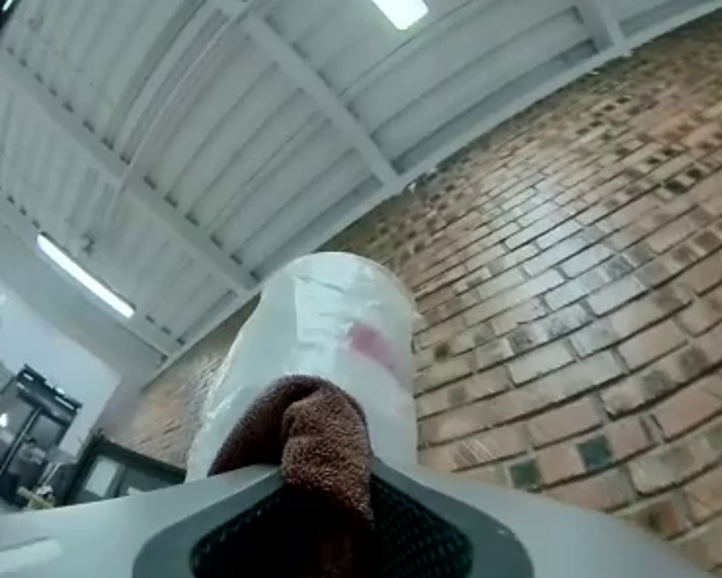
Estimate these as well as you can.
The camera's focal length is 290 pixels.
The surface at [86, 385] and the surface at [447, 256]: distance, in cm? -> 445.5
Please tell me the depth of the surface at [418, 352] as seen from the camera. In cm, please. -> 70.7
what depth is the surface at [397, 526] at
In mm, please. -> 72
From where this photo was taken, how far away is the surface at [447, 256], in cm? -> 90.4
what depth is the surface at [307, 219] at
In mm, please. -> 2268
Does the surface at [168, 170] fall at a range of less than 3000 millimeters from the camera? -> yes
